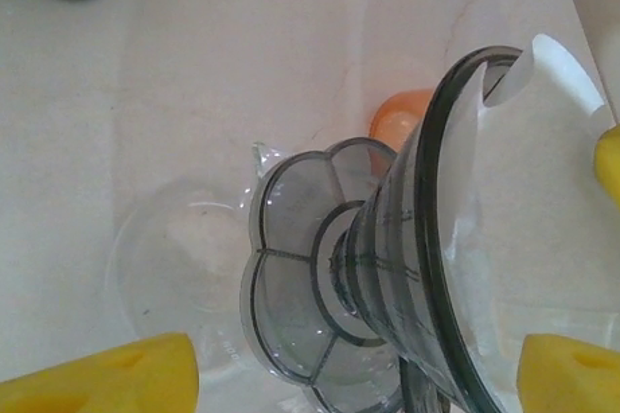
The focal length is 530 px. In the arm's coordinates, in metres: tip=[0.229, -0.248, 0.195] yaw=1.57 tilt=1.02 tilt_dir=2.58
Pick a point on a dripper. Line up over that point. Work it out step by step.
Dripper: at (365, 273)
Spot straight below the gripper: (83, 361)
Offset right in the image: about 0.030 m
Offset up in the image: about 0.022 m
Image right, in the arm's axes = (cos(yaw), sin(yaw)) = (cos(1.57), sin(1.57)) = (0.001, 1.000)
Image up, in the arm's axes = (-sin(yaw), cos(yaw)) = (-1.000, 0.001)
Move = offset right * image right + offset up * image up = 0.030 * (0.001, 1.000) + 0.022 * (-1.000, 0.001) = (-0.022, 0.030) m
Target = tip + move = (0.229, -0.248) + (-0.022, 0.030) = (0.207, -0.218) m
Length of the move = sqrt((-0.022)^2 + 0.030^2) = 0.037 m
Lined up already (within 0.02 m)? 0.037 >= 0.02, so no
